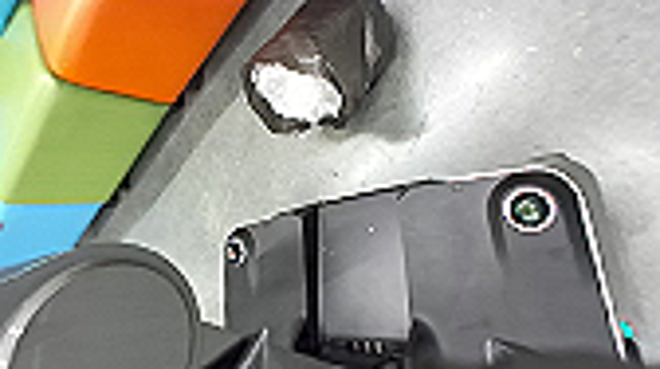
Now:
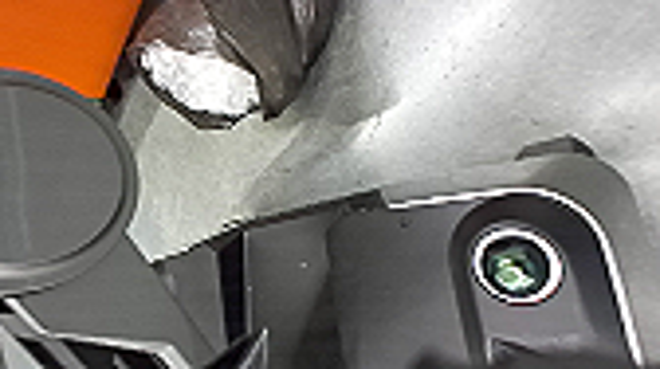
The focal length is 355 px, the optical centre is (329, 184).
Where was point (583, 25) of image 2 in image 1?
[571, 83]
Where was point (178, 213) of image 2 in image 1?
[226, 207]
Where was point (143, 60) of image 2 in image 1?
[252, 75]
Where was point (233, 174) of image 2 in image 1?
[285, 175]
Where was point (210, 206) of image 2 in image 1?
[258, 201]
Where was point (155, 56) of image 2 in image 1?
[264, 73]
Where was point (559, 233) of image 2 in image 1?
[553, 191]
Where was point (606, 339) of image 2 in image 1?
[578, 249]
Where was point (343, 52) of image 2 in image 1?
[393, 86]
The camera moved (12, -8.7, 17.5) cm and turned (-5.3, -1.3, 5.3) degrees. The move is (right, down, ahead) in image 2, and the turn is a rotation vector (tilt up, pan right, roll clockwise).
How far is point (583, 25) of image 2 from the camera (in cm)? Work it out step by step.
In image 1: (571, 83)
Lens distortion: small
Without the rotation = (571, 83) rotated by (5.3, 1.3, -5.3) degrees = (579, 21)
Disparity in x = 579 - 583 = -4 px, too small to triangulate
Depth by eye ~ 43.2 cm
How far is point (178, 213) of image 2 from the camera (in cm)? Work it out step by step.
In image 1: (226, 207)
Lens distortion: small
Without the rotation = (226, 207) rotated by (5.3, 1.3, -5.3) degrees = (236, 183)
Disparity in x = 236 - 178 = 58 px
Pixels from centre = 236 - 329 = -93 px
Depth = (focal length * move right - pixels from centre * move ahead) / disparity = (355 * 12 - (-93) * 17.5) / 58 = (4260 - (-1627.5)) / 58 = 5887.5 / 58 = 101.5 cm
